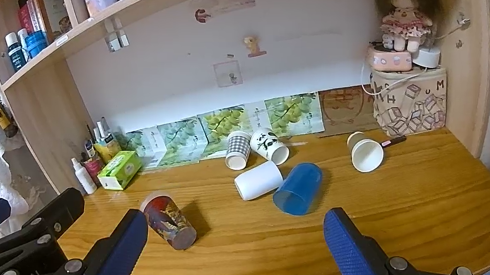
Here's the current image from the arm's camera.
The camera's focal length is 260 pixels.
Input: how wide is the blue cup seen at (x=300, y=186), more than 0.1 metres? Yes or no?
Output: No
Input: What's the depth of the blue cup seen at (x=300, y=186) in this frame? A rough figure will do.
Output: 44 centimetres
